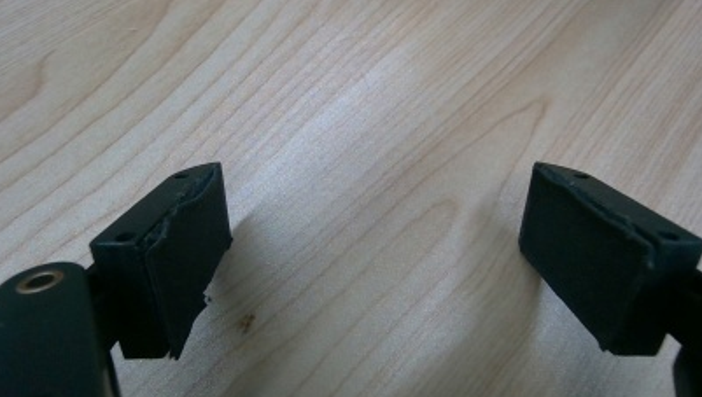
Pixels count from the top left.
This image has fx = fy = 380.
### Give me the depth of the spot at pixel (x=566, y=179). Measure in centimeters. Roughly is fine.
around 8 cm

### Give me the depth of the spot at pixel (x=109, y=229). Measure in centimeters. Roughly is fine.
around 7 cm

### Give me the depth of the spot at pixel (x=109, y=308). Measure in centimeters. Roughly is fine.
around 7 cm

### Give me the depth of the spot at pixel (x=130, y=292). Measure in centimeters. Roughly is fine.
around 7 cm

### Give me the depth of the spot at pixel (x=104, y=60). Measure in centimeters. Roughly is fine.
around 13 cm

### Give me the depth of the spot at pixel (x=296, y=48). Measure in centimeters. Roughly is fine.
around 14 cm

